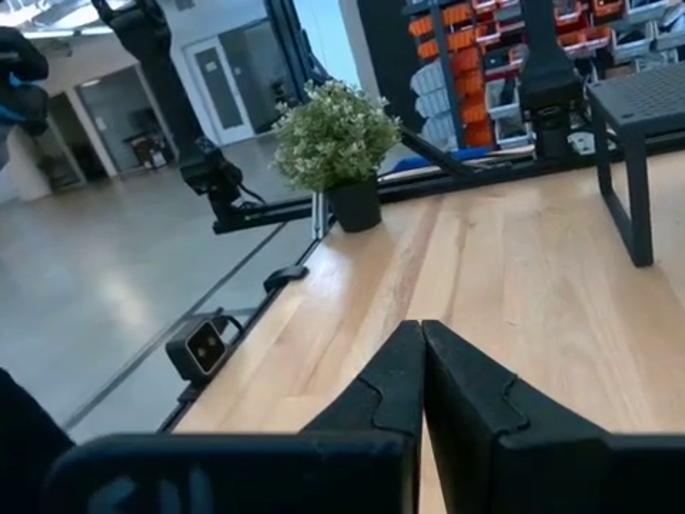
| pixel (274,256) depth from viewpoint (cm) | 320.9 |
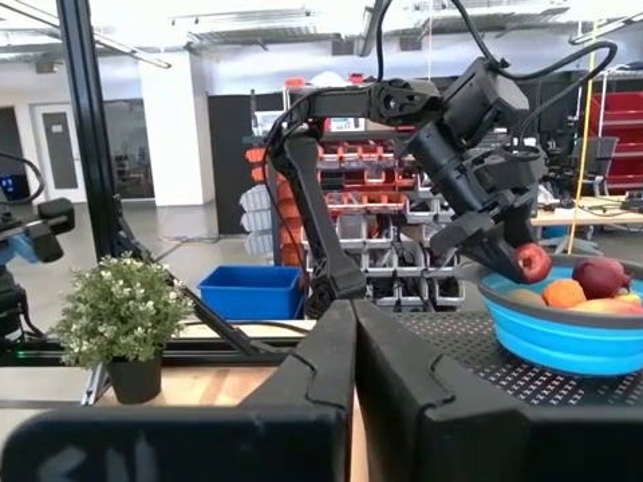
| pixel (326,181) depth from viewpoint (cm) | 240.5 |
